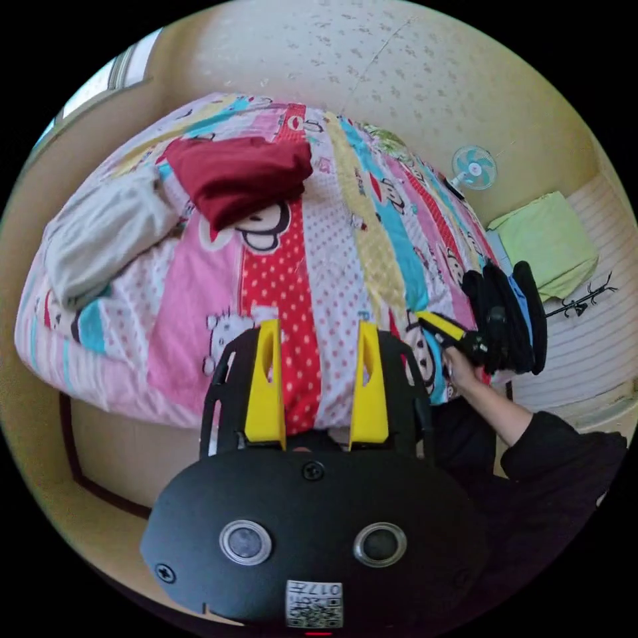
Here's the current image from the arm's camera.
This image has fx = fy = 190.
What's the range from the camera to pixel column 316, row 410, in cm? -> around 23.1 cm
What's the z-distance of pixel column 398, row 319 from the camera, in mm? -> around 341 mm
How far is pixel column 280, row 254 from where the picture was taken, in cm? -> around 27.4 cm
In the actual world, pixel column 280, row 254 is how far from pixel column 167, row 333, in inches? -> around 7.6 in
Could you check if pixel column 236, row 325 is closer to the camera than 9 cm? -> nope
